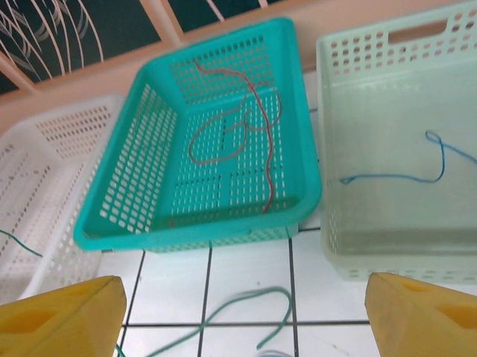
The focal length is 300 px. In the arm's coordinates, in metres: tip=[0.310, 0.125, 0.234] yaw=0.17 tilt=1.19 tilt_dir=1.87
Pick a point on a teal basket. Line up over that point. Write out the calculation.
Teal basket: pixel (156, 201)
Spot straight below the gripper: below the picture
Error right in the picture ≈ -0.197 m
Error up in the picture ≈ 0.223 m
Picture right, in the arm's axes = (cos(yaw), sin(yaw)) = (cos(0.17), sin(0.17)) = (0.986, 0.169)
Picture up, in the arm's axes = (-sin(yaw), cos(yaw)) = (-0.169, 0.986)
Move = error right × picture right + error up × picture up = -0.197 × (0.986, 0.169) + 0.223 × (-0.169, 0.986) = (-0.232, 0.187) m
Target = tip + move = (0.310, 0.125) + (-0.232, 0.187) = (0.078, 0.312) m
Distance to move = √((-0.232)² + 0.187²) = 0.298 m
Lined up to begin with (within 0.02 m)? 0.298 ≥ 0.02, so no
